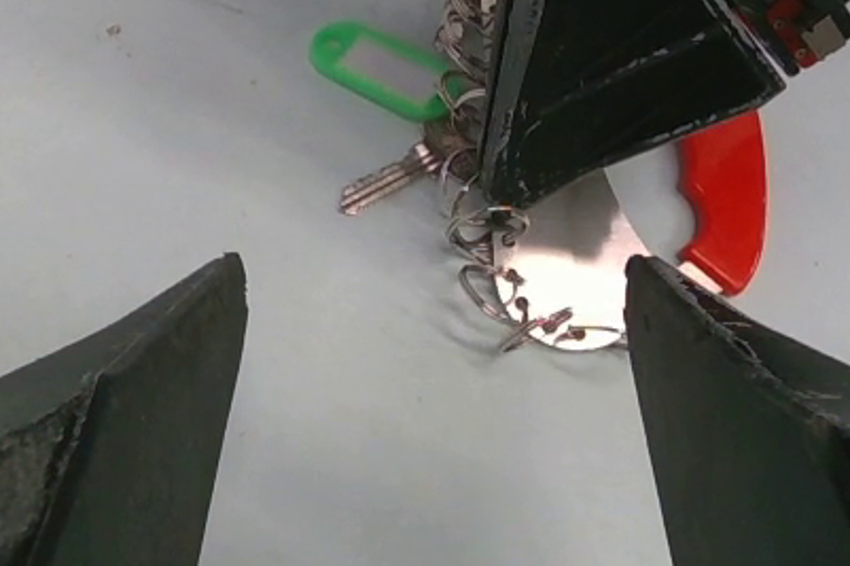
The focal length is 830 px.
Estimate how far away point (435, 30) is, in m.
0.272
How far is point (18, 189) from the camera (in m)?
0.228
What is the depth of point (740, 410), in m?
0.092
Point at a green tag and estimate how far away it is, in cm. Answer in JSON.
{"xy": [395, 73], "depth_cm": 26.2}
